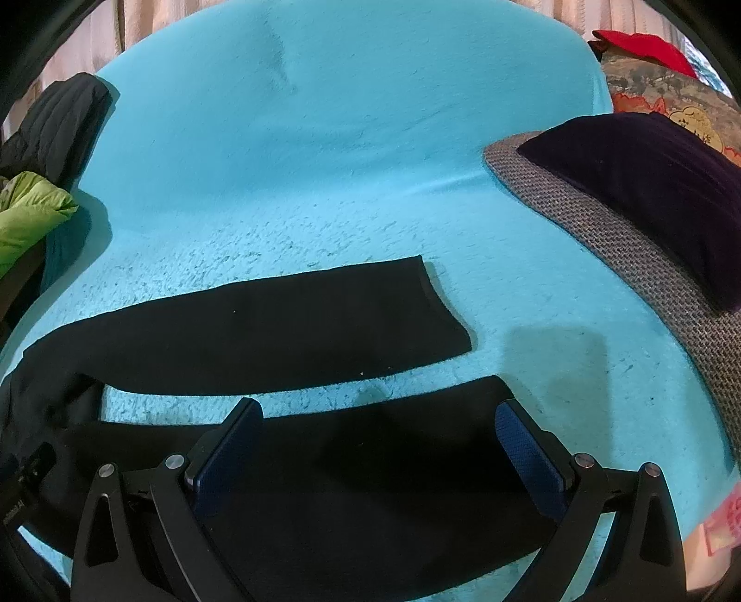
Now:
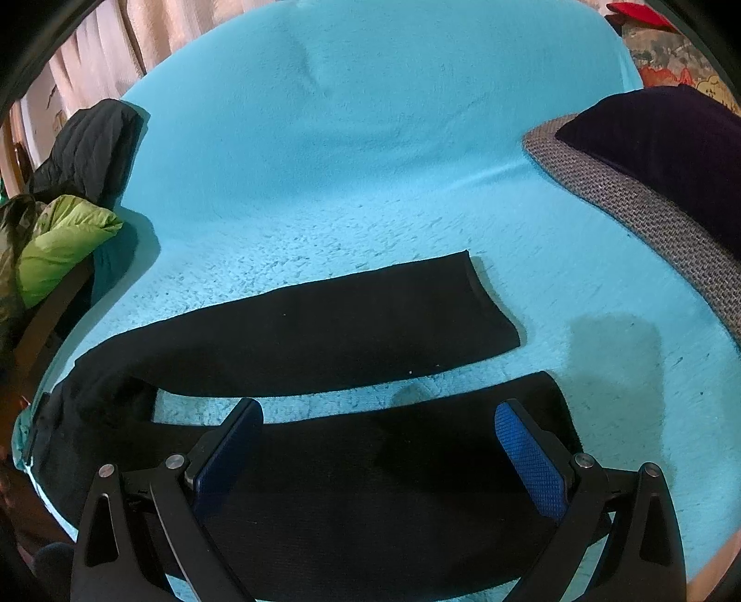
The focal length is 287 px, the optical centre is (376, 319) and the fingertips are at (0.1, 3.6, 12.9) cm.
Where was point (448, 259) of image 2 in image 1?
[402, 263]
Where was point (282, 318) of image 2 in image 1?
[233, 315]
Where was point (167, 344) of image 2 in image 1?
[117, 338]
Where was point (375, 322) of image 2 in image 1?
[327, 322]
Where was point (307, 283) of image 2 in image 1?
[258, 280]
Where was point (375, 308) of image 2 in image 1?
[326, 308]
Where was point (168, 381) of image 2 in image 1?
[118, 377]
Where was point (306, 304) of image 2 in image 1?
[258, 302]
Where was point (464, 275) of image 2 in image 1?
[417, 279]
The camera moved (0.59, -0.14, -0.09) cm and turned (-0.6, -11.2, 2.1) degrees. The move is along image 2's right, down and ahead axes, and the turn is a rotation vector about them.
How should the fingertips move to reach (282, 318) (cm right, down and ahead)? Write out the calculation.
Match in image 1: (233, 315)
Lens distortion: too large to triangulate
Depth ≈ 23.9 cm
Right of the camera ≈ -8.1 cm
Down from the camera ≈ 0.0 cm
From the fingertips = (right, down, depth) - fingertips = (-8.1, 0.0, 23.9) - (0.1, 3.6, 12.9) = (-8.2, -3.6, 11.0) cm
Between the fingers? no
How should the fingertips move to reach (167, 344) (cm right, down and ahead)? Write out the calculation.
Match in image 1: (117, 338)
Lens distortion: too large to triangulate
Depth ≈ 24.0 cm
Right of the camera ≈ -21.7 cm
Down from the camera ≈ 2.6 cm
From the fingertips = (right, down, depth) - fingertips = (-21.7, 2.6, 24.0) - (0.1, 3.6, 12.9) = (-21.8, -1.0, 11.1) cm
Between the fingers? no
